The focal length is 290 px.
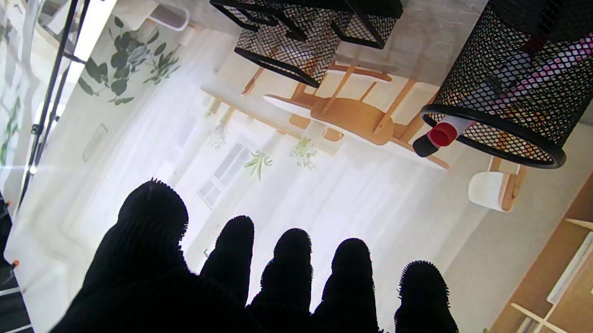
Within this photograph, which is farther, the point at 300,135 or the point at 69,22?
the point at 69,22

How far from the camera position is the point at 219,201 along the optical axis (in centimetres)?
61.7

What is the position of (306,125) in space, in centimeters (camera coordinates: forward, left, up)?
(56.8, -1.9, 7.8)

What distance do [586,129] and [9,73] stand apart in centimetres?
226.1

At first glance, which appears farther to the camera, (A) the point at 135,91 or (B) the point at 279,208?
(A) the point at 135,91

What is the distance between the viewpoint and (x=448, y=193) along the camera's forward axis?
402 millimetres

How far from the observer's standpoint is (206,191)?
0.659 meters

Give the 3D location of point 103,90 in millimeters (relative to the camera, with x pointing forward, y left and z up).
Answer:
(1060, 722, 285)

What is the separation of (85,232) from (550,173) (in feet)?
3.554

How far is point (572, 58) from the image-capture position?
0.182 metres

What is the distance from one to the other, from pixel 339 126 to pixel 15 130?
5.439ft

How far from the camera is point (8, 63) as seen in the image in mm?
1533

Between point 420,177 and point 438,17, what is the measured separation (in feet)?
0.701

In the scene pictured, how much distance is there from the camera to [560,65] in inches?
7.18

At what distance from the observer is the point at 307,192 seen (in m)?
0.501

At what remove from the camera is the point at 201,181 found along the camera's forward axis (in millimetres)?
687

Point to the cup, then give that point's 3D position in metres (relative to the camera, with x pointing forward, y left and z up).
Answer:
[523, 74], at (0.186, -0.137, 0.055)

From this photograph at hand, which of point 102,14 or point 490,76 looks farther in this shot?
point 102,14
